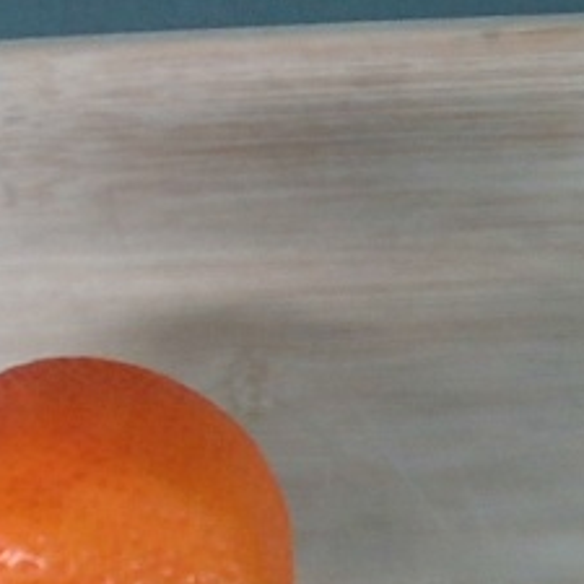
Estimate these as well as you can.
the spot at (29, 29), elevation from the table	0.0 centimeters
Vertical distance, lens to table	23.8 centimeters
